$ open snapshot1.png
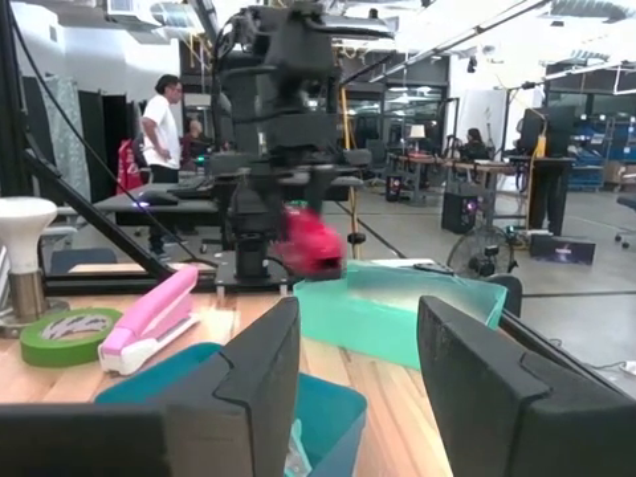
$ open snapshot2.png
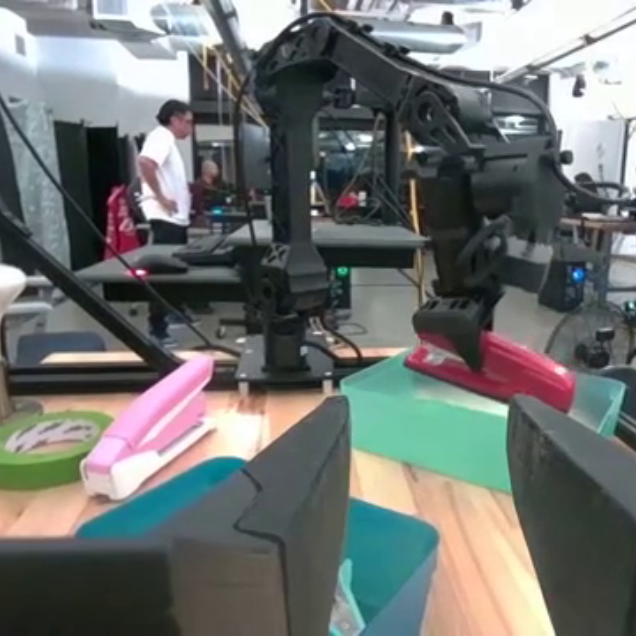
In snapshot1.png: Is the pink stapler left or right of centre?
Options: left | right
left
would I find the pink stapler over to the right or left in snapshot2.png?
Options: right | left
left
